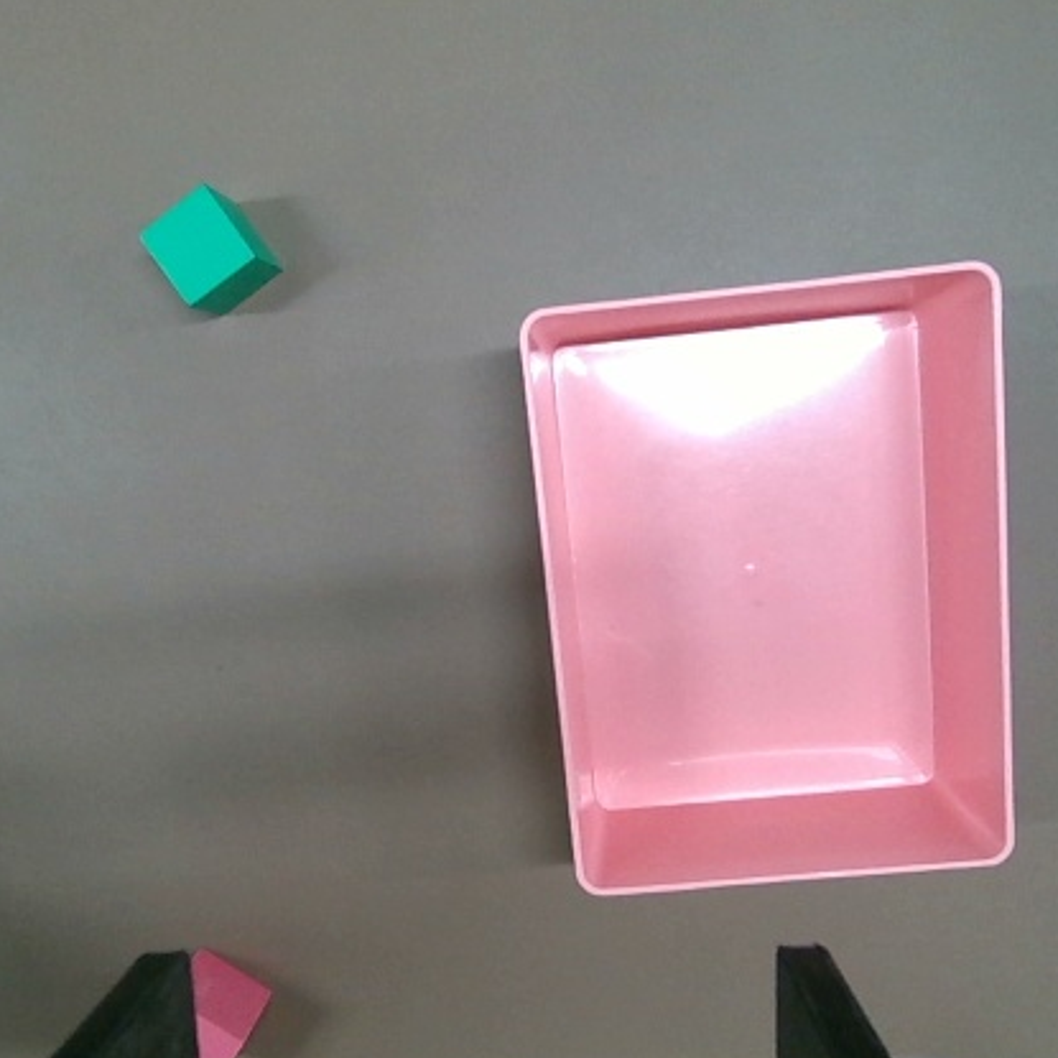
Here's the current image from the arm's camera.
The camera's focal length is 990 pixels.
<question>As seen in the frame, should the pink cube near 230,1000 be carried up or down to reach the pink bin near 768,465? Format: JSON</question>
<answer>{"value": "up"}</answer>
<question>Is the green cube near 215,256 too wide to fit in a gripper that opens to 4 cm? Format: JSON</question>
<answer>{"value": true}</answer>
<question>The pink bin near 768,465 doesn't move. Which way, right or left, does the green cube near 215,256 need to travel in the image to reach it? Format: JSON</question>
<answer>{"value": "right"}</answer>
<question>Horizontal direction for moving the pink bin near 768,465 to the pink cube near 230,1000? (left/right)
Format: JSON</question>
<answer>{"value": "left"}</answer>
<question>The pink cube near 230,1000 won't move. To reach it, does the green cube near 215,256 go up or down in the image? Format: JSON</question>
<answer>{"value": "down"}</answer>
